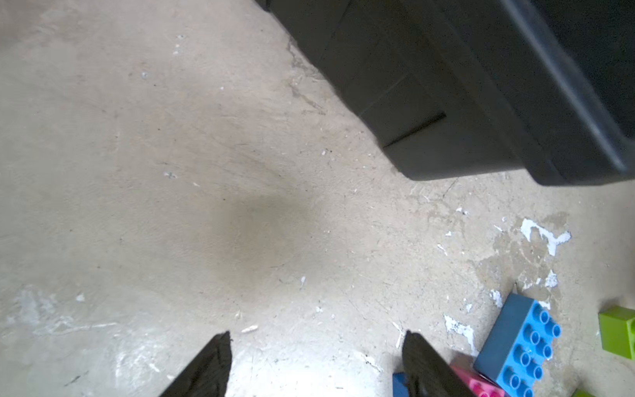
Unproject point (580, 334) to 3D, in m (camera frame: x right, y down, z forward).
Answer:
(0.234, 0.113, 0.227)

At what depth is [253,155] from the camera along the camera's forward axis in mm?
157

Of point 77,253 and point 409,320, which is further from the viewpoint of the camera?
point 409,320

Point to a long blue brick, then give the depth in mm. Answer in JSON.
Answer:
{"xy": [519, 348], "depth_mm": 179}

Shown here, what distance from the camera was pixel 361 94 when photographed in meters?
0.153

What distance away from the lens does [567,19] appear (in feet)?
0.219

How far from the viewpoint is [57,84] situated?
0.133 meters

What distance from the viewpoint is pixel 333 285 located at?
0.165m

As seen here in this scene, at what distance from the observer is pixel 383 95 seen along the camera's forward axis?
0.140m

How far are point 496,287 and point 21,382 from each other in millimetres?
289

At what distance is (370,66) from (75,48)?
151 mm

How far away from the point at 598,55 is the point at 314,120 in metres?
0.128

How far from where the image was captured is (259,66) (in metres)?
0.163

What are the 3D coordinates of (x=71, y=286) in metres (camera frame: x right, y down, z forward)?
(-0.119, 0.040, 0.128)

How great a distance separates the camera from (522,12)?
0.069 metres

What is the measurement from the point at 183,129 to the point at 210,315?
0.322ft

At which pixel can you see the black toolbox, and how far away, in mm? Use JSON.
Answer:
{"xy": [514, 74], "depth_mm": 77}
